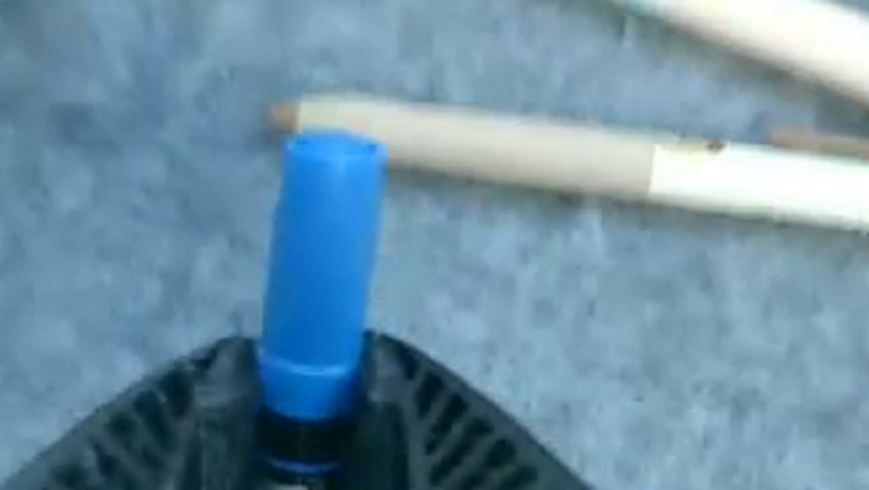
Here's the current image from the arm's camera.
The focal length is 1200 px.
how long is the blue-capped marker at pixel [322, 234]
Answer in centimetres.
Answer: 2.9 cm
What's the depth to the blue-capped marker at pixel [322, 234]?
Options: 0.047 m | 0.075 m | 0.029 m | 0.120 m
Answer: 0.120 m
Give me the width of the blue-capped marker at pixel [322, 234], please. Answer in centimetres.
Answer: 1.0 cm
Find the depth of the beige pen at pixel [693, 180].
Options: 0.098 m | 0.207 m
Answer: 0.207 m
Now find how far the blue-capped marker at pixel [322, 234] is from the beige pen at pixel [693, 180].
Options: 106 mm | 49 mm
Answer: 106 mm
